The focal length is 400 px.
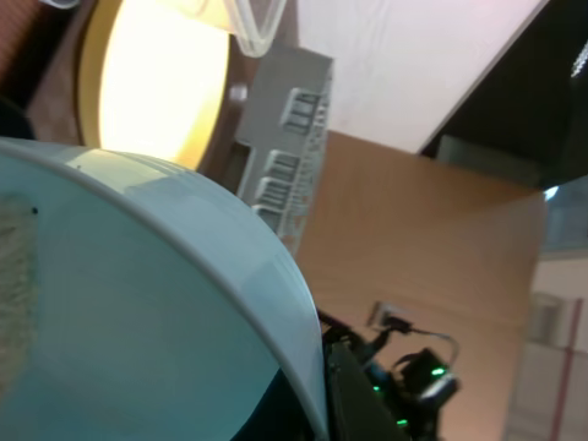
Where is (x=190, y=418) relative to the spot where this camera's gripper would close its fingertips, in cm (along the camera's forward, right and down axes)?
(4.8, -4.1, 3.7)

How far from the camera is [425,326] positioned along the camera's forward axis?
112.5 centimetres

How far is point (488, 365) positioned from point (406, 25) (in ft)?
3.12

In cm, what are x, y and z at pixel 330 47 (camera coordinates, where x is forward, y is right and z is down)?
(79.3, 7.3, -34.7)

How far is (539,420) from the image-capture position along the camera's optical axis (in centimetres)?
248.0

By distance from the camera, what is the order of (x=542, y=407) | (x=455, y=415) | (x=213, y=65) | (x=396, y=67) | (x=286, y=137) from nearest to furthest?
(x=213, y=65) < (x=286, y=137) < (x=396, y=67) < (x=455, y=415) < (x=542, y=407)

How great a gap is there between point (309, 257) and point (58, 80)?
97.1cm

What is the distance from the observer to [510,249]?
3.800 ft

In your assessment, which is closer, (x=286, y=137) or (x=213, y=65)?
(x=213, y=65)

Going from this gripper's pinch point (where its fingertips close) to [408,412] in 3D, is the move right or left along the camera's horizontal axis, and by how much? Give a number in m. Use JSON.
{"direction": "right", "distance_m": 0.152}

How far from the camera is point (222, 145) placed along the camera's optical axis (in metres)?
0.50

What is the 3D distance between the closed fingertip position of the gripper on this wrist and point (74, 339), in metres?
0.09

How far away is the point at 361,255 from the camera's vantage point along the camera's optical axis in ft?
3.78

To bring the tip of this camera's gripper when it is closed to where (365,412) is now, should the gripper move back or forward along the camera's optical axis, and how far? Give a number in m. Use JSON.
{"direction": "back", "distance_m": 0.032}

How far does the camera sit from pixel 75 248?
0.13 metres

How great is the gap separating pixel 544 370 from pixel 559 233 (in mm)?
914

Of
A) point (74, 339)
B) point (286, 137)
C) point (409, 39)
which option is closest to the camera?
point (74, 339)

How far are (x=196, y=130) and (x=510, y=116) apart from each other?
3.076ft

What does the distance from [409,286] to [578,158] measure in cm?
66.2

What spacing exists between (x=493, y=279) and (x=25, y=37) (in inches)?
48.19

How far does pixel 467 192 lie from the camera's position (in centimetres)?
117.8

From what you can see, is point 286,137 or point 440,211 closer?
point 286,137

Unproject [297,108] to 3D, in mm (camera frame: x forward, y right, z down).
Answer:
(555, 5, -156)

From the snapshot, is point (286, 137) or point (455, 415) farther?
point (455, 415)

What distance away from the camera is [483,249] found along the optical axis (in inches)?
45.57

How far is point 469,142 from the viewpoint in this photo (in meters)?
1.18

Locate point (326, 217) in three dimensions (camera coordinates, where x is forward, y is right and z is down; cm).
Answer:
(116.4, 9.6, -0.9)
